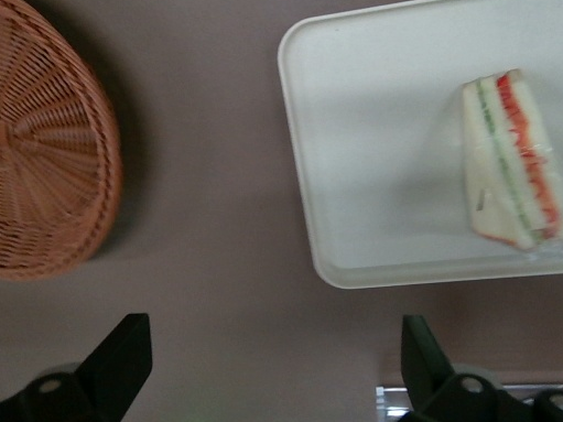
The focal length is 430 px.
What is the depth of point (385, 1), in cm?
34.9
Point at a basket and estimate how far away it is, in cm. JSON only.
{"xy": [22, 144], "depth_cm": 42.3}
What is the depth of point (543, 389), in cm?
47.1
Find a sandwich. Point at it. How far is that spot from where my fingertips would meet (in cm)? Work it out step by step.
Where the fingertips would meet: at (279, 320), depth ≈ 16.3 cm
Sandwich: at (512, 161), depth ≈ 32.4 cm
Forward = object depth - fingertip depth = 32.4 - 16.3 = 16.1 cm
Right of the fingertips ≈ 16.5 cm
Down from the fingertips ≈ -6.9 cm
Straight-line distance = √(forward² + right² + down²) = √(16.1² + 16.5² + (-6.9)²) = 24.1 cm
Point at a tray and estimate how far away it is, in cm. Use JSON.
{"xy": [387, 133], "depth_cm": 38.8}
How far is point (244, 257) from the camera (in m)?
0.455
